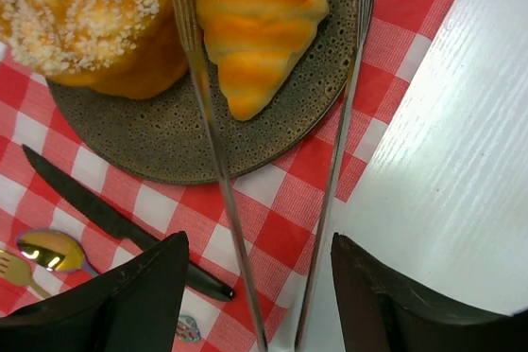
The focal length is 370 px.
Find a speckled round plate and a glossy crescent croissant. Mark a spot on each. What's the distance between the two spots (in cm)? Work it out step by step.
Speckled round plate: pixel (153, 138), depth ≈ 26.6 cm
Glossy crescent croissant: pixel (260, 15), depth ≈ 20.0 cm
Offset in the image plane ≈ 9.8 cm
Depth offset = 26.6 − 20.0 = 6.6 cm
Straight-line distance = √(offset in the image plane² + depth offset²) = √(9.8² + 6.6²) = 11.8 cm
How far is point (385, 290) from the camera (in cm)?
8.8
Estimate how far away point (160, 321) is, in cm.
11.5
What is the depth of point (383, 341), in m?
0.080
